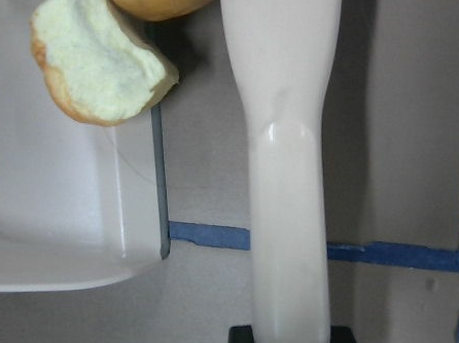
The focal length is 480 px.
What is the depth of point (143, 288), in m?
0.228
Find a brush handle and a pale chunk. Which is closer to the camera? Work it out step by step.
Brush handle: pixel (284, 143), depth ≈ 14.0 cm
Pale chunk: pixel (99, 58), depth ≈ 18.7 cm
Depths: 14.0 < 18.7
Closer: brush handle
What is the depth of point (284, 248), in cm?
13.8
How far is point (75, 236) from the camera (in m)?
0.230
